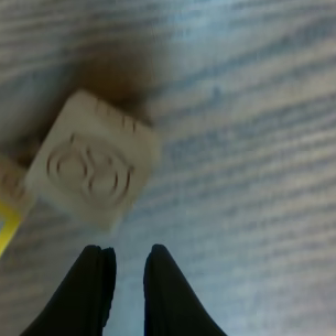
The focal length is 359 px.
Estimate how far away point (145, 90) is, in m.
0.125
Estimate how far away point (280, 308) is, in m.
0.142
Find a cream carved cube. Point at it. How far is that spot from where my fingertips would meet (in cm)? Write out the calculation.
Where the fingertips would meet: at (113, 264), depth ≈ 9.5 cm
Cream carved cube: at (95, 161), depth ≈ 9.9 cm
Forward = object depth − fingertip depth = 9.9 − 9.5 = 0.4 cm
Right of the fingertips ≈ -0.5 cm
Down from the fingertips ≈ -2.7 cm
Total distance = √(forward² + right² + down²) = √(0.4² + (-0.5)² + (-2.7)²) = 2.8 cm
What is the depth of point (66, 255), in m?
0.140
